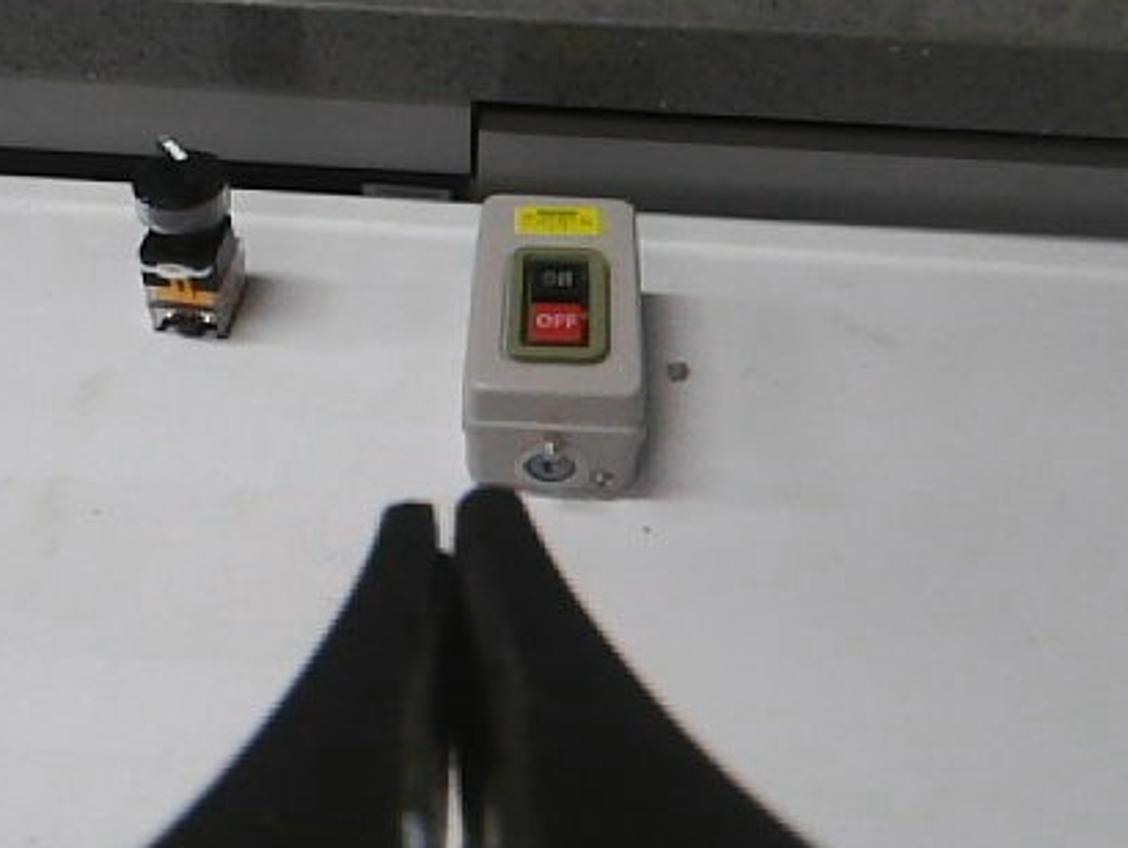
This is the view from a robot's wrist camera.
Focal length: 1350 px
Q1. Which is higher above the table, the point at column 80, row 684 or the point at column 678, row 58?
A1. the point at column 678, row 58

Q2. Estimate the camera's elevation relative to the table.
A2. approx. 356 mm

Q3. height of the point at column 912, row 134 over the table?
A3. approx. 40 mm

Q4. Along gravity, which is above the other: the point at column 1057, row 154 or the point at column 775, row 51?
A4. the point at column 775, row 51

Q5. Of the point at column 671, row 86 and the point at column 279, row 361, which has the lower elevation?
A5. the point at column 279, row 361

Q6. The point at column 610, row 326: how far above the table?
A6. approx. 50 mm

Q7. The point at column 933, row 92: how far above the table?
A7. approx. 72 mm

